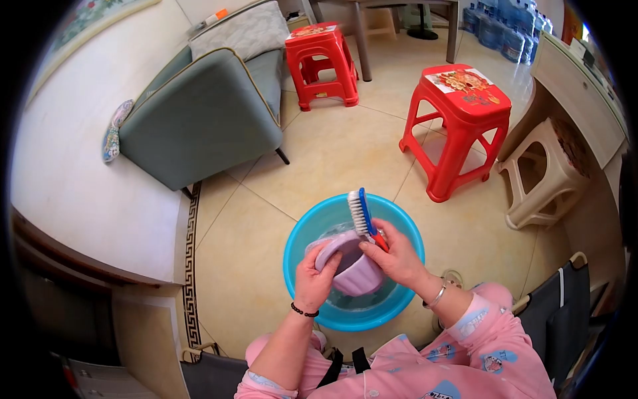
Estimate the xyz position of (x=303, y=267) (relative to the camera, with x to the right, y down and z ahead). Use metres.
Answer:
(-0.032, 0.108, 0.321)

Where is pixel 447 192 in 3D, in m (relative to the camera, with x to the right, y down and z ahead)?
(0.532, -0.038, 0.761)

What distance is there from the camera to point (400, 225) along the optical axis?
491mm

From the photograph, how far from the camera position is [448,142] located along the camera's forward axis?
57.8cm

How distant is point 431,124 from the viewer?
0.99 m

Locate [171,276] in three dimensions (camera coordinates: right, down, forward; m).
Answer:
(-0.874, 0.436, 0.883)

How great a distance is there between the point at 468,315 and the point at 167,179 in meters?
1.36

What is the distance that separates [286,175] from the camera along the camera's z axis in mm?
1059

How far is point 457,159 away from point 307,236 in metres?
0.57

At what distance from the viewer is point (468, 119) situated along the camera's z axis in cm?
46.5

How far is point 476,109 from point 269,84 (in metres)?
0.86

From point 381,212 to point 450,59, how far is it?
1.63 metres

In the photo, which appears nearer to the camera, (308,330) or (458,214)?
(308,330)

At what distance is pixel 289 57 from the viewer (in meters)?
0.92

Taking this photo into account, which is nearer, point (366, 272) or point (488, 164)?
point (366, 272)

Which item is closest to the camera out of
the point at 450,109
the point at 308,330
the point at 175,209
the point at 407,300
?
the point at 308,330

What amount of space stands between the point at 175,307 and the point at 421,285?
54.19 inches

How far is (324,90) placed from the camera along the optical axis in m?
1.10

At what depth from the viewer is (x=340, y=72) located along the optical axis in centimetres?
99.5

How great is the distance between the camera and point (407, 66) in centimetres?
136.5

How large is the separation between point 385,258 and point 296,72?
1114mm

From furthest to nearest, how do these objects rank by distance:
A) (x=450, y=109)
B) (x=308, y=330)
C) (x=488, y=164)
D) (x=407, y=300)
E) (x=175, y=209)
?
(x=175, y=209) > (x=488, y=164) > (x=450, y=109) > (x=407, y=300) > (x=308, y=330)

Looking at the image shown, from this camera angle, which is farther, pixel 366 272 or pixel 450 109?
pixel 450 109
